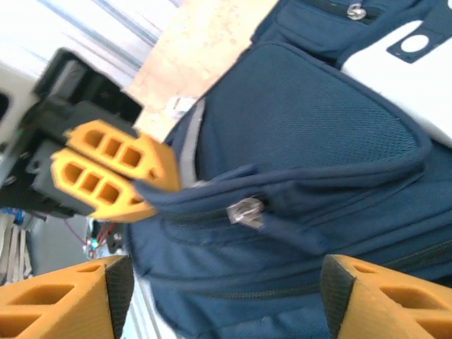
gripper translation to the metal zip slider at pixel x=245, y=212 ... Right by 8 mm / up by 5 mm / forward by 25 mm.
lateral correction for the bag at pixel x=291, y=152 ... Right by 39 mm.
the bag at pixel x=291, y=152 above/below tool axis (wrist cam) ... Up by 4 mm.
